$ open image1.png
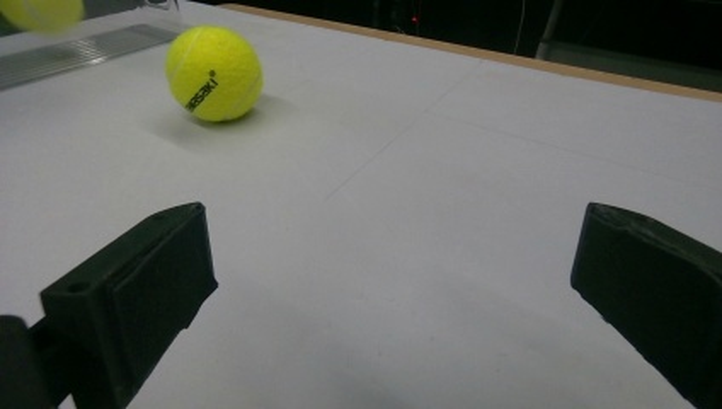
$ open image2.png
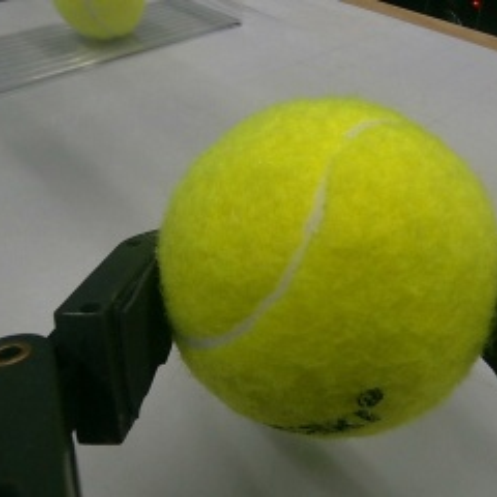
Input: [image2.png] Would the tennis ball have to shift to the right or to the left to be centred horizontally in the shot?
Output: left
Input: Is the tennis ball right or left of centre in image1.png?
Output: left
